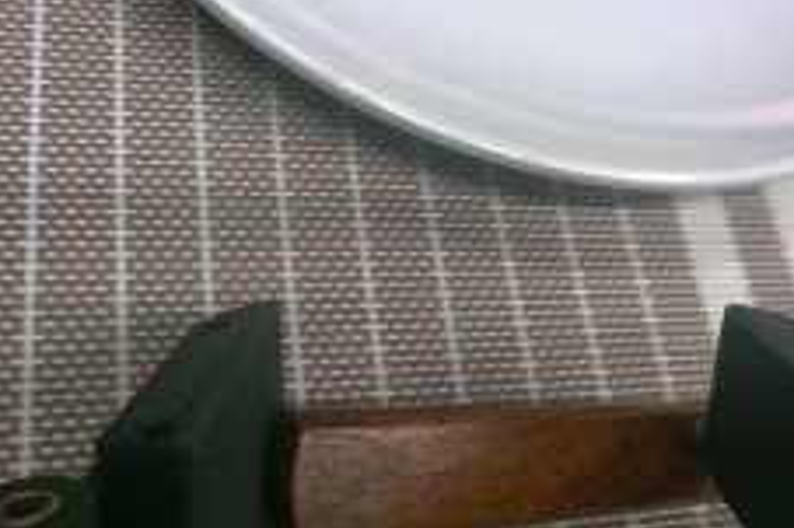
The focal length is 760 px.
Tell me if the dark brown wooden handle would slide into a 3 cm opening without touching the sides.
Yes.
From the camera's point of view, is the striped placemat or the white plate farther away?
white plate
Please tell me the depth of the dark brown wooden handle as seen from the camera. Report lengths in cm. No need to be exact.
10
